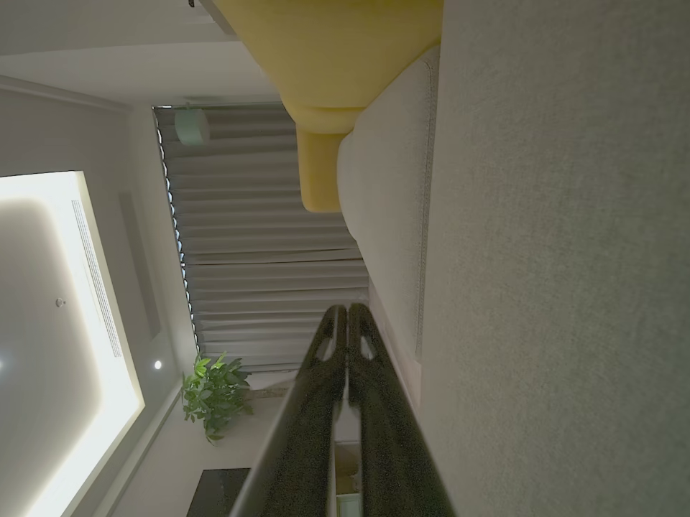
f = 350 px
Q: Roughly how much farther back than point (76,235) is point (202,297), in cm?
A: 125 centimeters
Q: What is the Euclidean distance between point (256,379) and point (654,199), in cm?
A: 436 centimeters
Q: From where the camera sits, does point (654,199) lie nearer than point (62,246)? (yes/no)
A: Yes
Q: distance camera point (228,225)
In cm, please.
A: 376 centimeters
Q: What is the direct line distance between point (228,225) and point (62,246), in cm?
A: 148 centimeters
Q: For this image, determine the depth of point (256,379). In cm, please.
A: 407 centimeters
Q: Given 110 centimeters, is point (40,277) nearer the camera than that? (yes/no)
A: No
